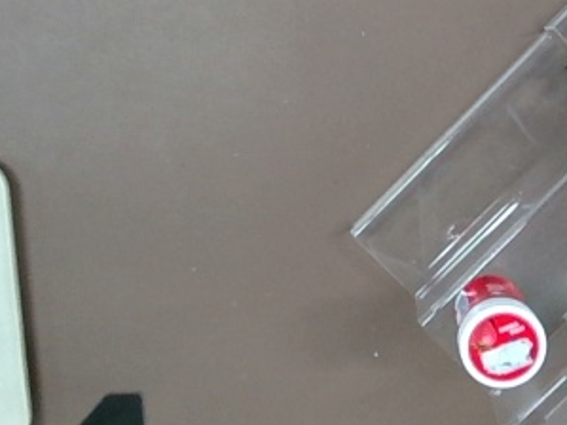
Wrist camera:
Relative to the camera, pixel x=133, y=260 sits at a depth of 64.9 centimetres.
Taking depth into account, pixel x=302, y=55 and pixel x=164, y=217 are 17.3 centimetres apart.
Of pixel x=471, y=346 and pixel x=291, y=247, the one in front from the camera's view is pixel x=471, y=346.
